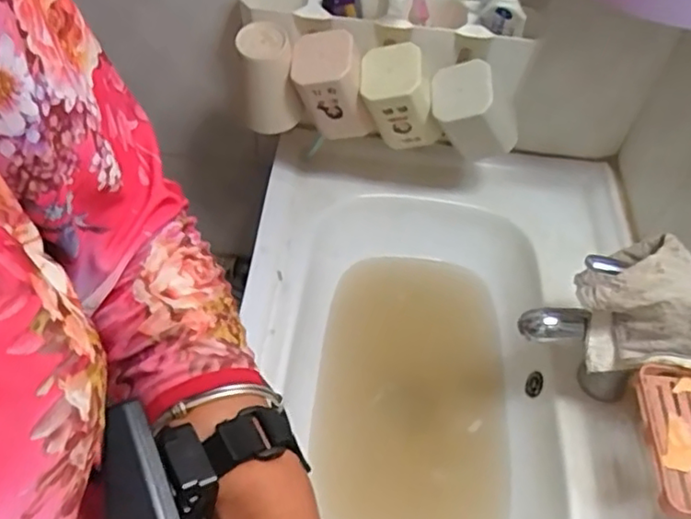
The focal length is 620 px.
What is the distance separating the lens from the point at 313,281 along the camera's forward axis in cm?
78.8

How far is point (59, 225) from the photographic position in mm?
259

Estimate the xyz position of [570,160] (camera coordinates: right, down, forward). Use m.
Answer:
(0.306, -0.135, 0.839)

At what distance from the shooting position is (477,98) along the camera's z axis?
619 millimetres

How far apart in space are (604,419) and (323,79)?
0.45m

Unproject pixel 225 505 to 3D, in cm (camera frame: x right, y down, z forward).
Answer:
(-5.2, 10.7, 27.1)

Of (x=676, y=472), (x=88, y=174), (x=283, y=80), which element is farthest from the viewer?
(x=283, y=80)

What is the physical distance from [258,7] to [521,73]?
0.963ft

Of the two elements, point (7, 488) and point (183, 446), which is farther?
point (183, 446)

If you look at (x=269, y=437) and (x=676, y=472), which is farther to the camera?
(x=676, y=472)

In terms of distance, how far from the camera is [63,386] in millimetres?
222

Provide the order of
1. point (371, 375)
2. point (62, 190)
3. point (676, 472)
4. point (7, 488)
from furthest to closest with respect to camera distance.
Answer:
point (371, 375) > point (676, 472) > point (62, 190) > point (7, 488)

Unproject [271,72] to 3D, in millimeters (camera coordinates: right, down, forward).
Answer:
(-75, -190, 625)

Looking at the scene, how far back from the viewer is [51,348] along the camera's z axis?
22.0 cm

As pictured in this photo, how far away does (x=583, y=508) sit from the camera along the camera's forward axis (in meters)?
0.59

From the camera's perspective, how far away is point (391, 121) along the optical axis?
668mm

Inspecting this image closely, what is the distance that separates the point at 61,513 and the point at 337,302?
0.57 metres

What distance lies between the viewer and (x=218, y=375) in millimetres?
306

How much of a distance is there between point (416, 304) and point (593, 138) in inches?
12.38

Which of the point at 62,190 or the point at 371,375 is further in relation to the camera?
the point at 371,375

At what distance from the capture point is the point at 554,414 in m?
0.66

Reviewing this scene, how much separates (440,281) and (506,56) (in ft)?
0.94

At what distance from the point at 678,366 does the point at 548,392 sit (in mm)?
167
